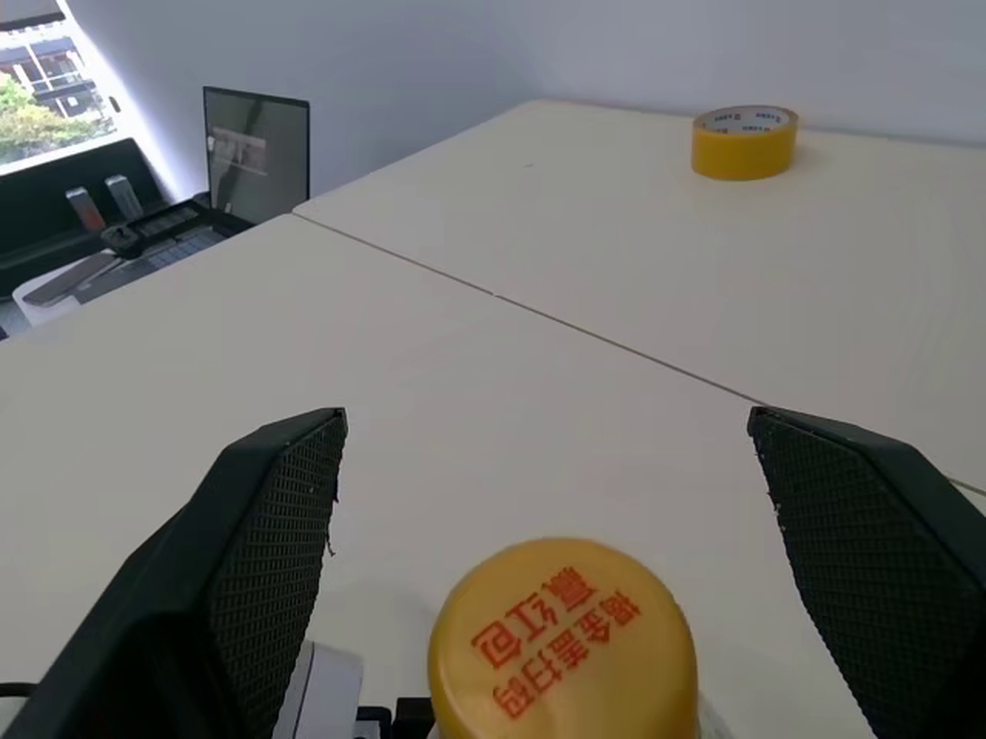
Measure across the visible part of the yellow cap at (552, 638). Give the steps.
Physical size ≈ 3.4 cm
Opposite edges: (432, 638), (690, 638)
Apparent size = 690 − 432 = 258 px
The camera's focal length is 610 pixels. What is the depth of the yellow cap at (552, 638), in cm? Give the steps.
Depth = focal length × physical size ÷ apparent size = 610 × 3.4 ÷ 258 = 8.0 cm
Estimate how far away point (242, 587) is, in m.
0.063
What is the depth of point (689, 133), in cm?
60.9
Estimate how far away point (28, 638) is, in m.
0.262
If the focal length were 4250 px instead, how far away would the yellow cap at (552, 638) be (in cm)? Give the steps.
Depth = focal length × physical size ÷ apparent size = 4250 × 3.4 ÷ 258 = 56.0 cm
